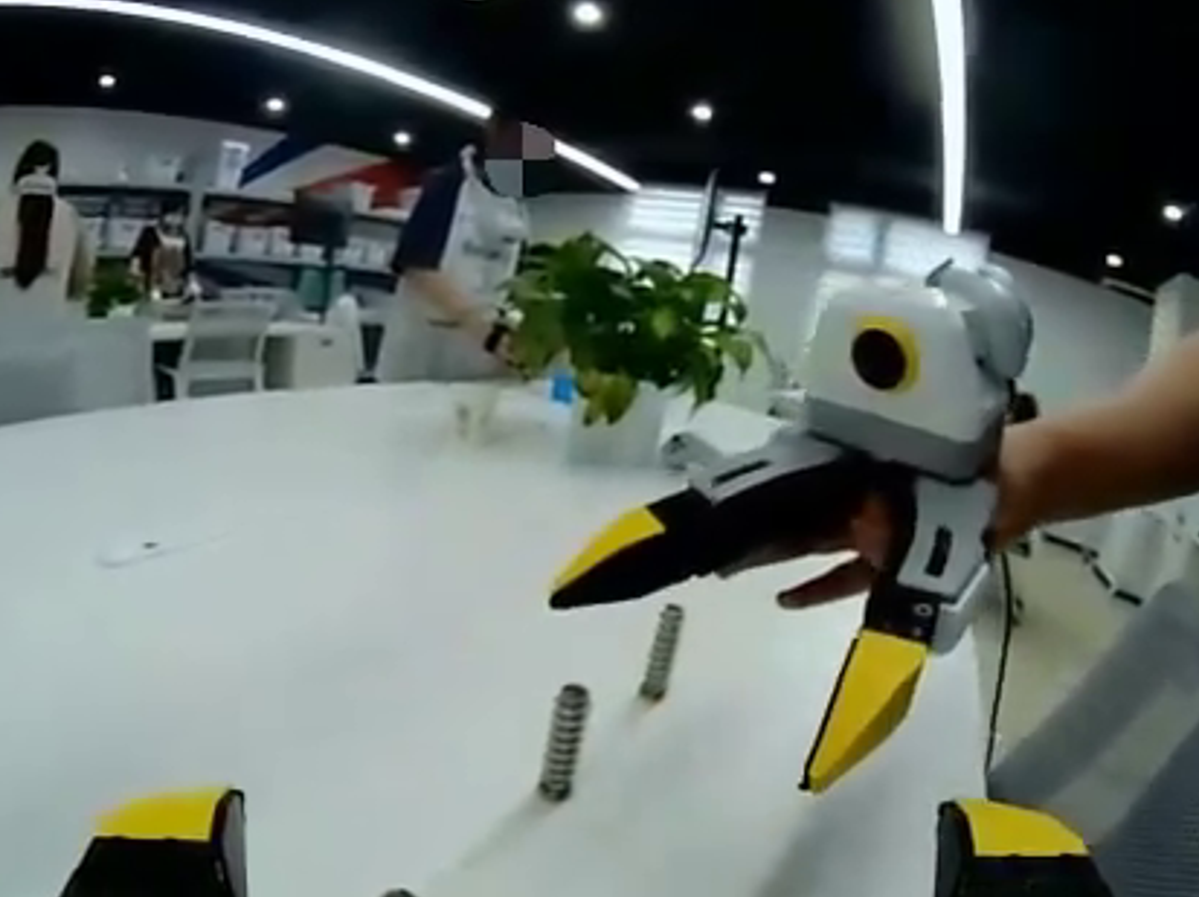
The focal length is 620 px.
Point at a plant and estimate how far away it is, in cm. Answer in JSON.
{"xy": [634, 323], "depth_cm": 81.2}
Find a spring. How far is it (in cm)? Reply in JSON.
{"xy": [570, 706], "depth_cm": 24.2}
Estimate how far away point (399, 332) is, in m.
1.46
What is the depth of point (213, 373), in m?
2.36
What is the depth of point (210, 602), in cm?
34.7
